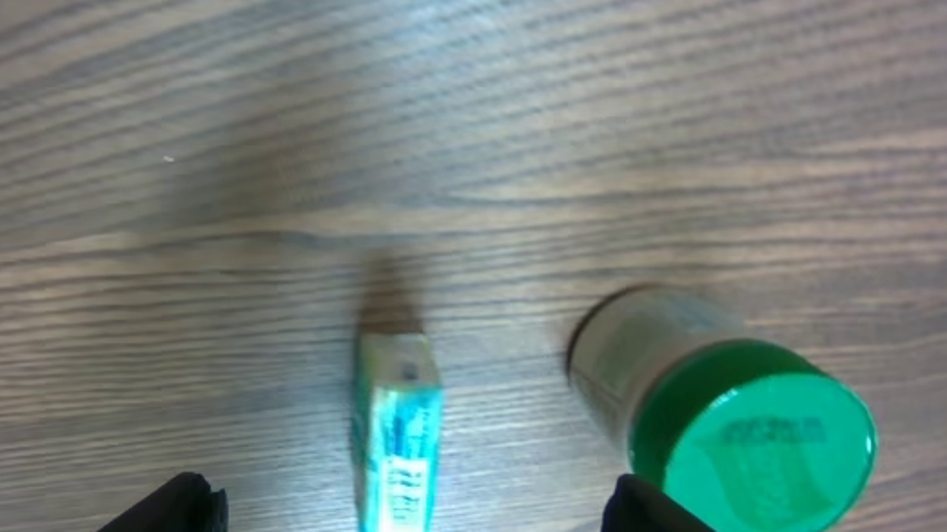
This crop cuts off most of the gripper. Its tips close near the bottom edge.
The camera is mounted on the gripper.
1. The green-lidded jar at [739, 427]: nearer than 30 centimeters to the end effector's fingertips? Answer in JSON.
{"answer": true}
